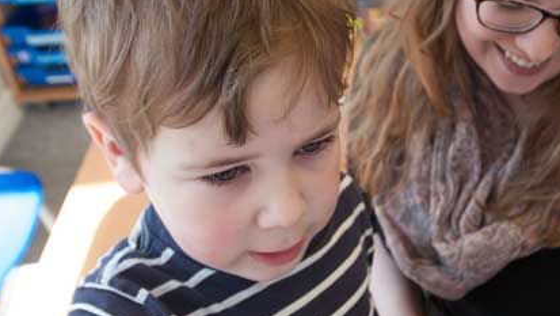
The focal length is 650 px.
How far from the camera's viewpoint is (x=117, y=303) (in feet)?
1.96

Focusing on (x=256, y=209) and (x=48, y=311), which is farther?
(x=48, y=311)

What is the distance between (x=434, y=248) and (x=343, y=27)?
1.49 feet

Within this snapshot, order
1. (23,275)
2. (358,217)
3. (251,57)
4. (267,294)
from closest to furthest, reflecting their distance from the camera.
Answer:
(251,57)
(267,294)
(358,217)
(23,275)

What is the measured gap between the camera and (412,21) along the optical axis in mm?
846

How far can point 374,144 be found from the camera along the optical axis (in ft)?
3.04

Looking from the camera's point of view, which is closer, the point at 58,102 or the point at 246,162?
the point at 246,162

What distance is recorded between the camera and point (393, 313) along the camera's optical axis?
978 mm

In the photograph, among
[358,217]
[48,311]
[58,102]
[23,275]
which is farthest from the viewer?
[58,102]

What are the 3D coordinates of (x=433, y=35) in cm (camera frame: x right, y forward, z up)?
(20, 82, 16)

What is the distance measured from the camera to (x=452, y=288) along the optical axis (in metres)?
0.90

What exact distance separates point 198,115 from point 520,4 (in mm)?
411

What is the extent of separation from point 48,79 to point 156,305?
242 centimetres

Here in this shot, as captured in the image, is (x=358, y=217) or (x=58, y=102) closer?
(x=358, y=217)

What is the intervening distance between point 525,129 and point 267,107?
475mm

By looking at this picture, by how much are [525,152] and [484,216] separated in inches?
4.0

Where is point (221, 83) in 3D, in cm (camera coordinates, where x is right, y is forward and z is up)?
(-4, 50, 5)

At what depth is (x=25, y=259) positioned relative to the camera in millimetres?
2159

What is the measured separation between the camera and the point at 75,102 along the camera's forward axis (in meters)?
2.95

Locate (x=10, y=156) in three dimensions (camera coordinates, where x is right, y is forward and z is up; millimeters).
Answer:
(-987, 2712, 7)

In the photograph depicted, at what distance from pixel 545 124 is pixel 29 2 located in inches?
94.7

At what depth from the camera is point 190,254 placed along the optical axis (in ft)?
1.91

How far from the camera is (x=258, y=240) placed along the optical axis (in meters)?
0.56
